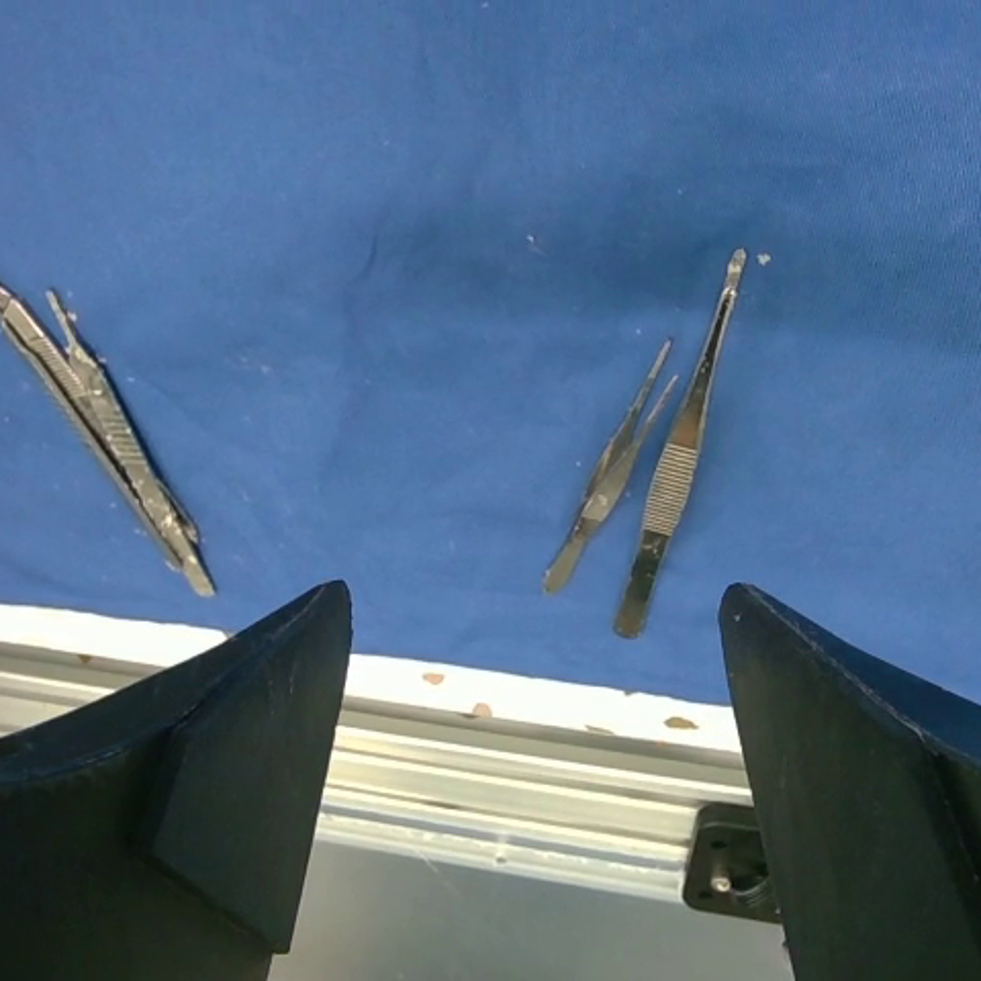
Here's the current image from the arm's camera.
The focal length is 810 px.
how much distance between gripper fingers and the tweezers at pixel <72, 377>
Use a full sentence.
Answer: The separation between the fingertips and the tweezers at pixel <72, 377> measures 18.3 cm.
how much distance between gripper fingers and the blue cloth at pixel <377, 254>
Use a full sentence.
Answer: The separation between the fingertips and the blue cloth at pixel <377, 254> measures 10.8 cm.
